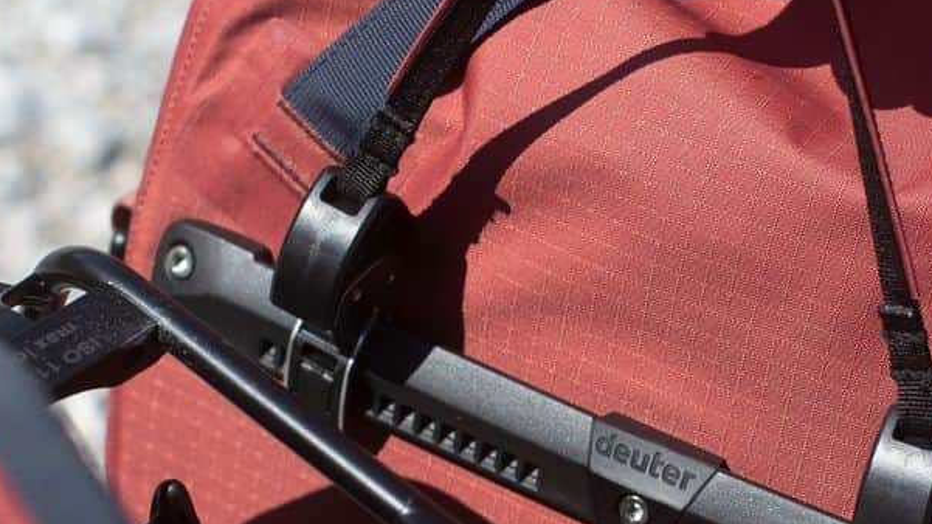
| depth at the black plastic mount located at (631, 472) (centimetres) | 96.6 |
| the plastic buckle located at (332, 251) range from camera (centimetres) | 98.1 |
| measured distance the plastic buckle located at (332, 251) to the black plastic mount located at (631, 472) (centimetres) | 10.7 |
